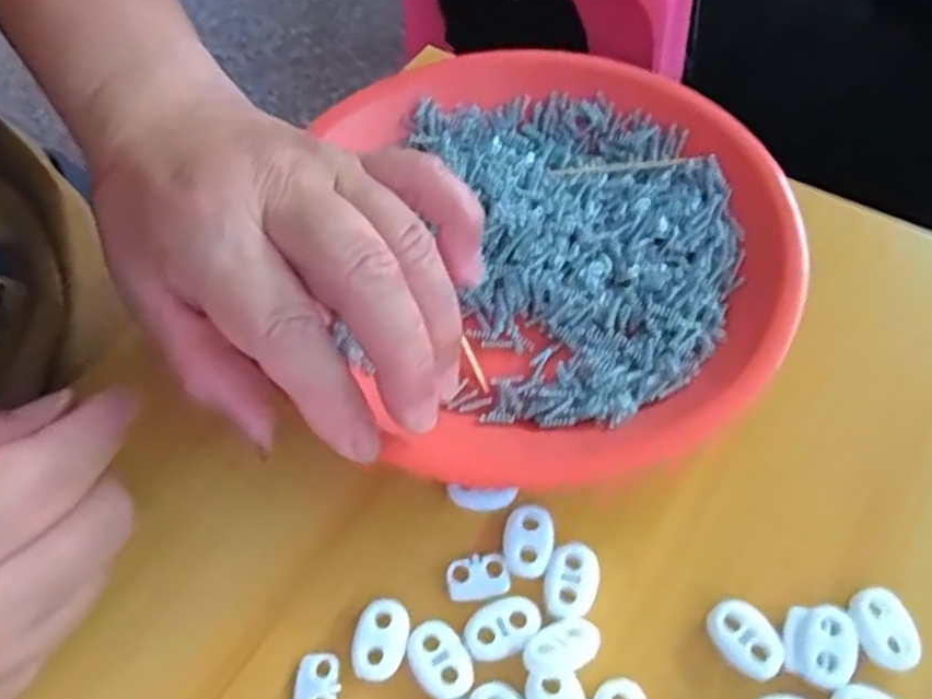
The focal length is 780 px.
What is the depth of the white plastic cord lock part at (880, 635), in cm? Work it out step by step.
Endpoints: (870, 587), (901, 673)
True size ≈ 2.6 cm
Size in pixels = sqrt((901 - 870)^2 + (673 - 587)^2) = 91 px
Depth = focal length * true size / size in pixels = 780 * 2.6 / 91 = 22.3 cm
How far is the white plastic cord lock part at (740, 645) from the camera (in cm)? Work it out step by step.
Endpoints: (716, 604), (776, 675)
True size ≈ 2.6 cm
Size in pixels = sqrt((776 - 716)^2 + (675 - 604)^2) = 93 px
Depth = focal length * true size / size in pixels = 780 * 2.6 / 93 = 21.8 cm
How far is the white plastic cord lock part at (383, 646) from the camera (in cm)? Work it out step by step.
Endpoints: (390, 598), (369, 682)
True size ≈ 2.5 cm
Size in pixels = sqrt((390 - 369)^2 + (682 - 598)^2) = 87 px
Depth = focal length * true size / size in pixels = 780 * 2.5 / 87 = 22.4 cm
